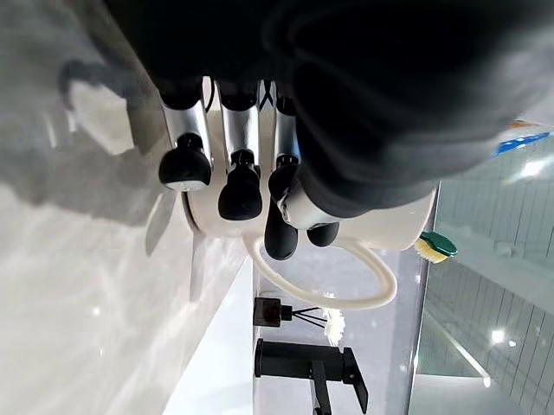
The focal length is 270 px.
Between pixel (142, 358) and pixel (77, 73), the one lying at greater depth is pixel (142, 358).
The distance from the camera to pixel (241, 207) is 130 mm.
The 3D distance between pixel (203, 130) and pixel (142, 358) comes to 101 mm.
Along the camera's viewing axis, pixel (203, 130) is 126 mm out.
